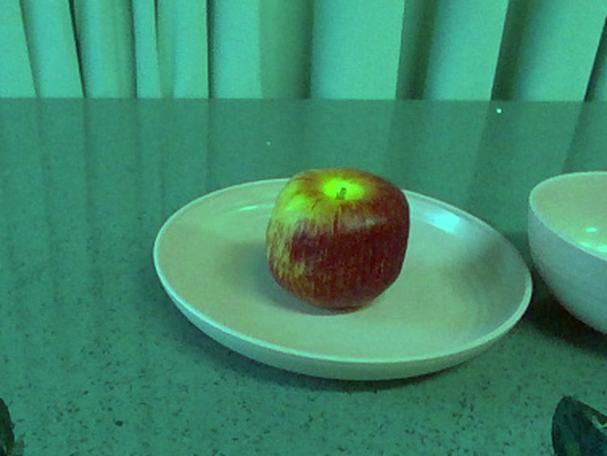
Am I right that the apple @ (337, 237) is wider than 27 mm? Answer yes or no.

yes

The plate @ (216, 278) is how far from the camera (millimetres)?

From the viewpoint of this photo, the plate @ (216, 278) is 355 mm away.

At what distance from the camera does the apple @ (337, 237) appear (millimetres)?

Judging by eye, the apple @ (337, 237) is 294 mm from the camera.

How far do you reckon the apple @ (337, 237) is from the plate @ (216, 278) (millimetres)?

Taking depth into account, the apple @ (337, 237) and the plate @ (216, 278) are 85 mm apart.

